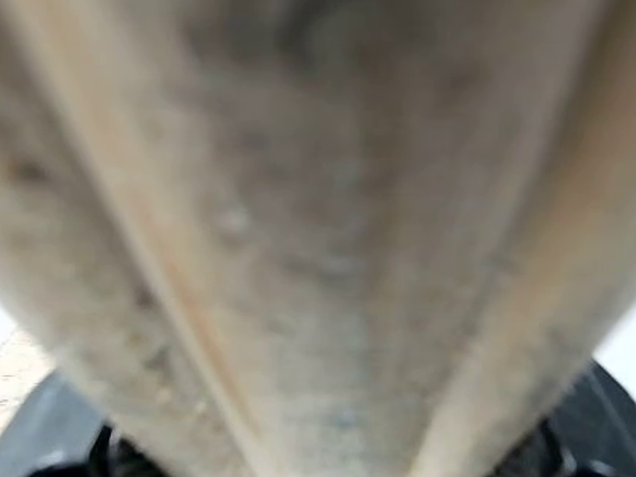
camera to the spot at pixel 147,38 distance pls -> 3 cm.
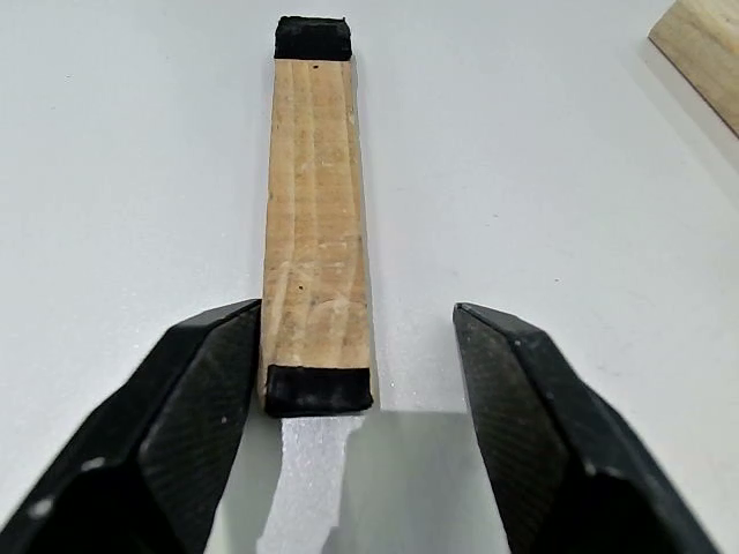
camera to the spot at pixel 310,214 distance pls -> 10 cm.
